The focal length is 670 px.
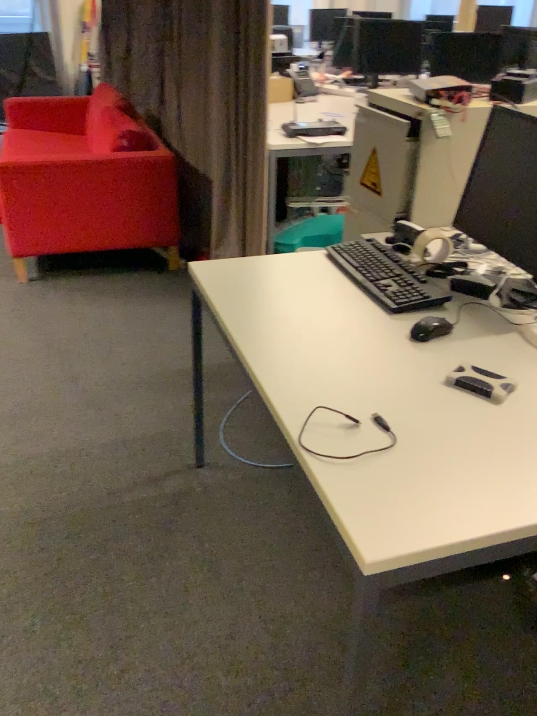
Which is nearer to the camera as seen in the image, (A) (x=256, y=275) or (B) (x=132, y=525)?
(A) (x=256, y=275)

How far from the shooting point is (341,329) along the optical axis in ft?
5.19

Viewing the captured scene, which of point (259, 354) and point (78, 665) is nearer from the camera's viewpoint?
point (259, 354)

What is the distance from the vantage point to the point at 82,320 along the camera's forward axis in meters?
3.21

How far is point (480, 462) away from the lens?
45.3 inches

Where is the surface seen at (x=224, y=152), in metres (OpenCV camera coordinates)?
(-0.22, -1.01, 3.28)

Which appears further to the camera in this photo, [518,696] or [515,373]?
[518,696]

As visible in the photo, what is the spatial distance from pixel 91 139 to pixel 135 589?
8.64ft

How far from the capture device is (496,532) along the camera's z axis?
3.37ft

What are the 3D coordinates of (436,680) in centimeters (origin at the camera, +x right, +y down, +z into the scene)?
(40, 76, 160)

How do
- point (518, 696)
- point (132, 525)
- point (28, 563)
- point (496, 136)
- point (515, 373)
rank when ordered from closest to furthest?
point (515, 373), point (518, 696), point (496, 136), point (28, 563), point (132, 525)

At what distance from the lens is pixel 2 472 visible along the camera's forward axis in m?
2.22

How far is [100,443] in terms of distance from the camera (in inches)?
93.1

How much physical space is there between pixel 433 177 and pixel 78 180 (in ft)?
6.43

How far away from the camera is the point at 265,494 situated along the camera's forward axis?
2.18 m

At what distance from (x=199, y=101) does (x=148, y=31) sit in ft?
2.62

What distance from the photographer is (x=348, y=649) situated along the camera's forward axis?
49.9 inches

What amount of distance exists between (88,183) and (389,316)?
233 cm

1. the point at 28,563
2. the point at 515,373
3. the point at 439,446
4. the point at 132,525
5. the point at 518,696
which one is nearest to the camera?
the point at 439,446

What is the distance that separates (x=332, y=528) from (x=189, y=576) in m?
0.41

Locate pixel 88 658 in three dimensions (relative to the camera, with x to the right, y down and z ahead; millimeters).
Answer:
(-433, 722, 1621)

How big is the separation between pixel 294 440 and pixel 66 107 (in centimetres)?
340

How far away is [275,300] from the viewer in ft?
5.61
